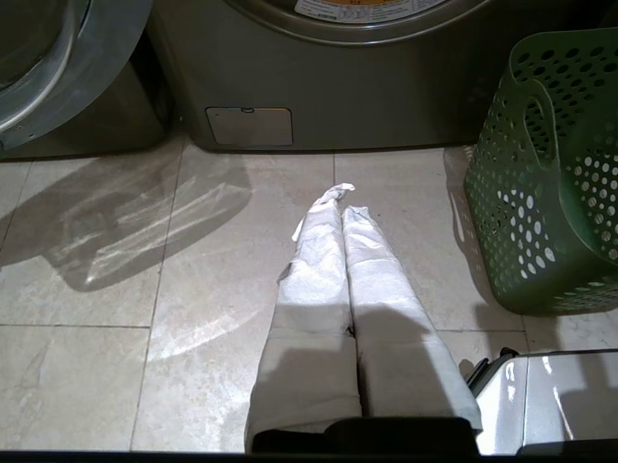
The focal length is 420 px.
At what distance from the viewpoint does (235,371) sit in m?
0.710

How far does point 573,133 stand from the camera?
80.3 cm

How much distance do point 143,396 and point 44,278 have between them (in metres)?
0.310

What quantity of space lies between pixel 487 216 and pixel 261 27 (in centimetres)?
48.4

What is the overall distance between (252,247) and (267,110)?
26.1 centimetres

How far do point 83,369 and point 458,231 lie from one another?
735 millimetres

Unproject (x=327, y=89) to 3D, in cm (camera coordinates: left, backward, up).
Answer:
(-3.3, -74.0, 25.1)

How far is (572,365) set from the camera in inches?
18.24

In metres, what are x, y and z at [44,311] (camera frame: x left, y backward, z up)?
(0.491, -0.759, -0.149)

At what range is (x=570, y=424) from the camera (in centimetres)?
43.7

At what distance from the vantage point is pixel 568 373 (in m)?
0.460

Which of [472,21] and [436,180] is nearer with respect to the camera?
[472,21]

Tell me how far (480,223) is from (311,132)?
0.367 meters

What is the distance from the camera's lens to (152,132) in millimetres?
874

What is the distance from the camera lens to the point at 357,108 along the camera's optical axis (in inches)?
30.96

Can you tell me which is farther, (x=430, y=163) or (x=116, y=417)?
(x=430, y=163)

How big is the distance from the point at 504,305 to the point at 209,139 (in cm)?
65.1

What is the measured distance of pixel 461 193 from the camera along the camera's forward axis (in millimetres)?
866

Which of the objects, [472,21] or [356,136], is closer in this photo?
[472,21]

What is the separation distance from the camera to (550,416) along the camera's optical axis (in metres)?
0.444

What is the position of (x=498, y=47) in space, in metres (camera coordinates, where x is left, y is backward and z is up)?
(-0.308, -0.685, 0.300)
